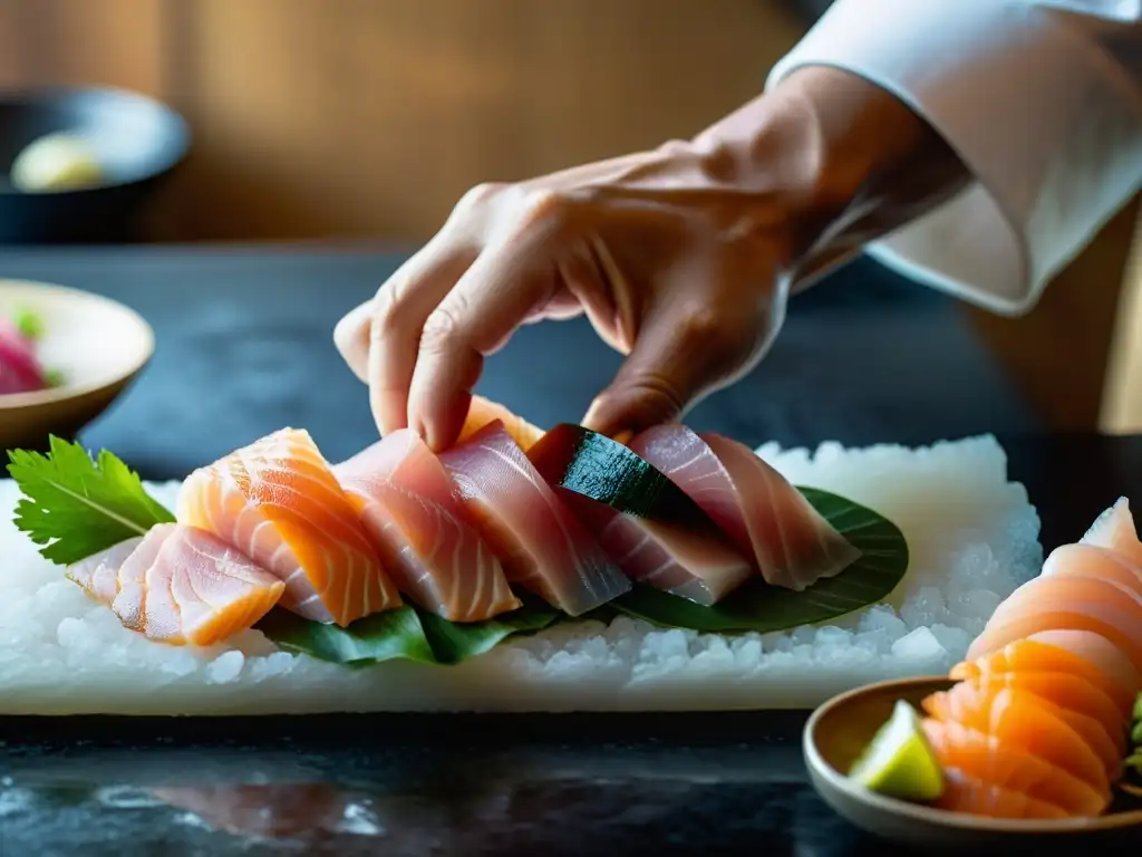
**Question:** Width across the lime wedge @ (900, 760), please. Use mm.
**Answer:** It measures about 25 mm.

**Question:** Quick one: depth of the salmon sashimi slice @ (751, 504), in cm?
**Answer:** About 79 cm.

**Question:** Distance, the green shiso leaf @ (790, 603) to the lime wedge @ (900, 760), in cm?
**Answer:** It's about 14 cm.

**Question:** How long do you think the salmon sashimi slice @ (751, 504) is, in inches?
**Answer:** around 3 in

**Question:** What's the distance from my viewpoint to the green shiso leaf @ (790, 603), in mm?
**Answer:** Somewhere near 782 mm.

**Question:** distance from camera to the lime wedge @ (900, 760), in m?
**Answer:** 0.65 m or so.

